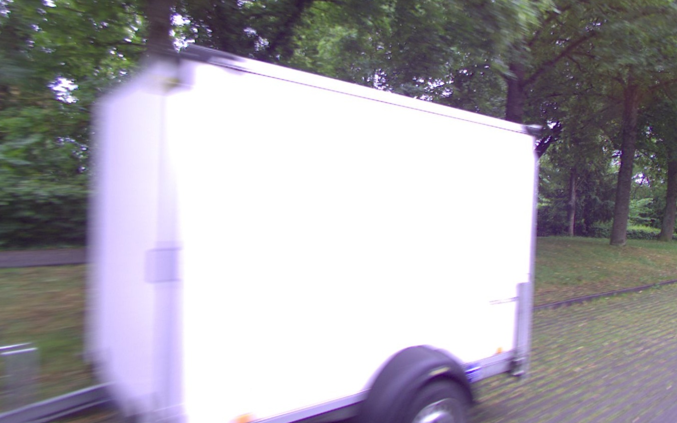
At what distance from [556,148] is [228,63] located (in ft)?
97.7

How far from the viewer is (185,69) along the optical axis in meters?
1.96

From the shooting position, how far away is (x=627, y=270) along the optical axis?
34.6 ft

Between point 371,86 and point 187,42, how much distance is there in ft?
3.10

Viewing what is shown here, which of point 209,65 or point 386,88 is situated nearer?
point 209,65

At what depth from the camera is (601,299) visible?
791cm

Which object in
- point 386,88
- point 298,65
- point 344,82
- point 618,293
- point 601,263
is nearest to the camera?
point 298,65

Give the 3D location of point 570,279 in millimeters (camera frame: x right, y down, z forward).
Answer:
(4236, 1189, 8897)

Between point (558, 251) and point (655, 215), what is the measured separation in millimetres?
36880

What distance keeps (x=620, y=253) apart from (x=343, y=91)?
507 inches

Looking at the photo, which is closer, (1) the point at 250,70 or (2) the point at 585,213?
(1) the point at 250,70

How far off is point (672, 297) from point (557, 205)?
27.1 metres

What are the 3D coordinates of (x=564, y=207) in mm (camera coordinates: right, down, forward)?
(16236, -284, 35012)

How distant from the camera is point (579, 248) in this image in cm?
1275

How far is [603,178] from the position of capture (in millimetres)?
35257

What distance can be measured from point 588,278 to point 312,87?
868 cm

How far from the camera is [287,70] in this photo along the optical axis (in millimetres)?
2258

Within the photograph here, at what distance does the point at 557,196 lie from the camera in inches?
1386

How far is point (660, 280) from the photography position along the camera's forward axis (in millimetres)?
9762

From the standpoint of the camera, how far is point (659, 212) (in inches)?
1621

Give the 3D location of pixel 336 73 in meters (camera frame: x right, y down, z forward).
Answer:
(-0.01, -0.63, 2.36)

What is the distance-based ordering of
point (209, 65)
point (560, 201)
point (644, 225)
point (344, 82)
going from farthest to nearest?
point (644, 225)
point (560, 201)
point (344, 82)
point (209, 65)

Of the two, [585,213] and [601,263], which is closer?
[601,263]
